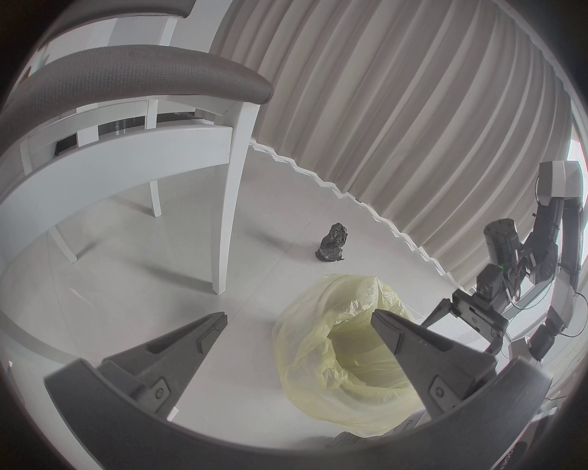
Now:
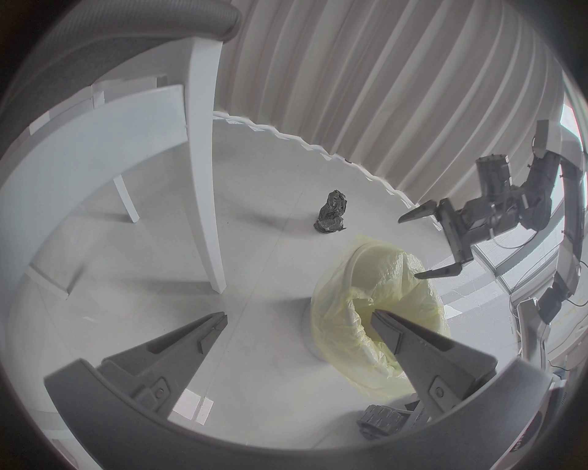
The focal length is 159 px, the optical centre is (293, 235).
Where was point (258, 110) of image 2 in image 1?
[282, 143]
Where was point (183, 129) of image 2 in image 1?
[227, 155]
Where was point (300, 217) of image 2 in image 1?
[304, 243]
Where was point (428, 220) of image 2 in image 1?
[431, 264]
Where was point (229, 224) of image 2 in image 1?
[239, 238]
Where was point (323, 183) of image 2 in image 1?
[332, 217]
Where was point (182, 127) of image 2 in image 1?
[227, 153]
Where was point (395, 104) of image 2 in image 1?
[406, 150]
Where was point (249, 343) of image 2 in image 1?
[234, 345]
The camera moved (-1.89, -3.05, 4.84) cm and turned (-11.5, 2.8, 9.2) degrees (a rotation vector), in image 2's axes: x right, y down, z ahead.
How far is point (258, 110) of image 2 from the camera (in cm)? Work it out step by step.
Same point in image 1: (282, 143)
Lens distortion: too large to triangulate
Depth ≈ 94.1 cm
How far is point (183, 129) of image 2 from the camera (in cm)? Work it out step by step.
Same point in image 1: (227, 155)
Lens distortion: too large to triangulate
Depth ≈ 7.8 cm
